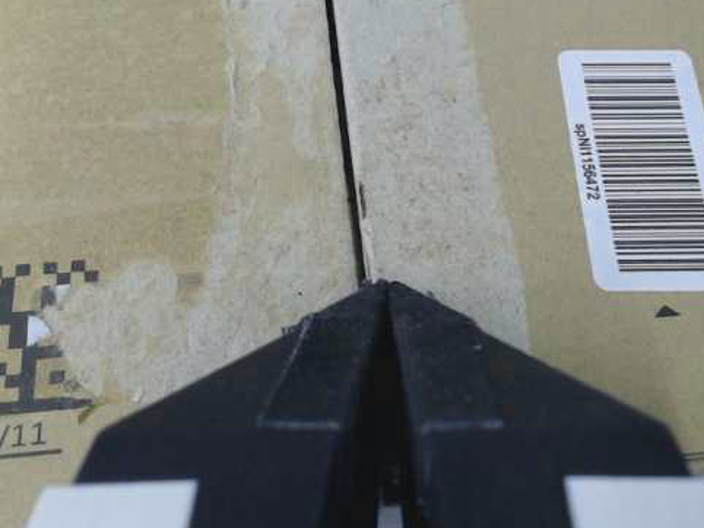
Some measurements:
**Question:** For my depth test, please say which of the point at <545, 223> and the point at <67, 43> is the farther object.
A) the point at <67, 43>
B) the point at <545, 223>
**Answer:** A) the point at <67, 43>

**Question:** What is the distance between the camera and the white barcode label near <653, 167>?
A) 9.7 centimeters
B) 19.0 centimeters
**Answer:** B) 19.0 centimeters

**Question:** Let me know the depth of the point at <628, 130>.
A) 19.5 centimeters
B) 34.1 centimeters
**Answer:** A) 19.5 centimeters

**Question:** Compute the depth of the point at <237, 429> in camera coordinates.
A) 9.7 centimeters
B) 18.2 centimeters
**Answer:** A) 9.7 centimeters

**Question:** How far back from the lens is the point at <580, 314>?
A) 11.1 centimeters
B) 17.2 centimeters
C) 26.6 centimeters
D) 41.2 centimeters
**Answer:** B) 17.2 centimeters

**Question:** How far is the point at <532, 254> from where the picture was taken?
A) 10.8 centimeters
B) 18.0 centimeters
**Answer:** B) 18.0 centimeters

